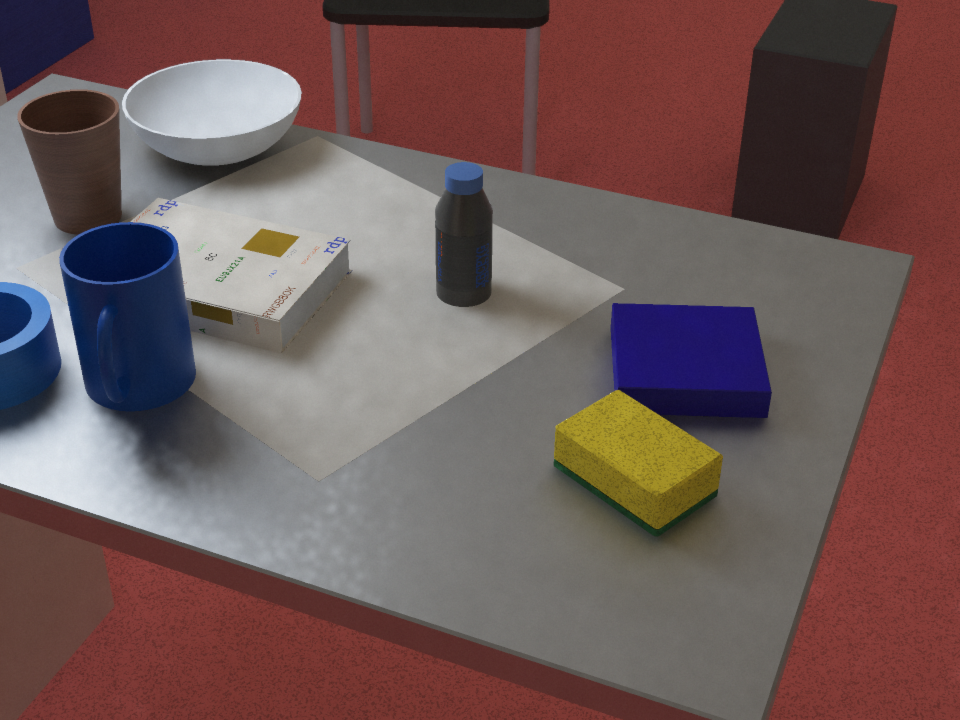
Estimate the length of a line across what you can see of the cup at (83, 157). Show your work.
Real span ~ 7.4 cm
Edges: (36, 172), (119, 146)
Apparent span = sqrt((119 - 36)**2 + (172 - 146)**2) = 87 px
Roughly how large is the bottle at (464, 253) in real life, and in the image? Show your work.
Real span ~ 12.0 cm
Edges: (464, 162), (464, 306)
Apparent span = 306 - 162 = 144 px
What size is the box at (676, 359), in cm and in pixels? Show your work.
Real span ~ 11.5 cm
Edges: (612, 358), (765, 362)
Apparent span = sqrt((765 - 612)**2 + (362 - 358)**2) = 153 px
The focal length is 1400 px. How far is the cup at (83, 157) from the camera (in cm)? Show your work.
Depth = focal length * real span / apparent span = 1400 * 7.4 / 87 = 119.1 cm
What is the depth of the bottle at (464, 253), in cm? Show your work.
Depth = focal length * real span / apparent span = 1400 * 12.0 / 144 = 116.7 cm
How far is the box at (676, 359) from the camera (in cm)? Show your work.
Depth = focal length * real span / apparent span = 1400 * 11.5 / 153 = 105.2 cm
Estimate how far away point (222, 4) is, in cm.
386.1
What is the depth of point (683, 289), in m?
1.17
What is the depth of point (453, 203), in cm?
110.2
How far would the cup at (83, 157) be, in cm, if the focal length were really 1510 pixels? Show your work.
Depth = focal length * real span / apparent span = 1510 * 7.4 / 87 = 128.4 cm
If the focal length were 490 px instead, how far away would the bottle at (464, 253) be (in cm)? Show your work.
Depth = focal length * real span / apparent span = 490 * 12.0 / 144 = 40.8 cm
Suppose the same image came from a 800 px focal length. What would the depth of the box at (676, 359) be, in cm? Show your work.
Depth = focal length * real span / apparent span = 800 * 11.5 / 153 = 60.1 cm
